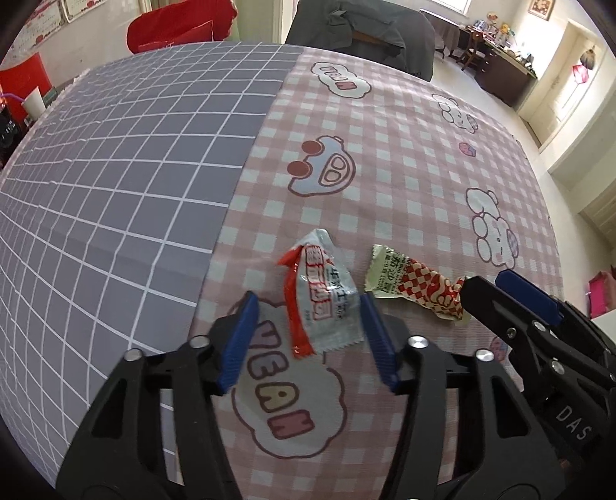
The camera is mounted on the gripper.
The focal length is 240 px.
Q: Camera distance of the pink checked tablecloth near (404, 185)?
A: 17.2cm
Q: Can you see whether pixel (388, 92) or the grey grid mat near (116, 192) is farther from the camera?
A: pixel (388, 92)
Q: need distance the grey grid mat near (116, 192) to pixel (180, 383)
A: 17.5cm
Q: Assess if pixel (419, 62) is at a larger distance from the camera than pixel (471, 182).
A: yep
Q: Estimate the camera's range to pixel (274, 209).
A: 15.2cm
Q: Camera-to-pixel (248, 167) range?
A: 16.5cm
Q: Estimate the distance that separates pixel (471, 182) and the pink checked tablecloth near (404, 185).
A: 8.2cm
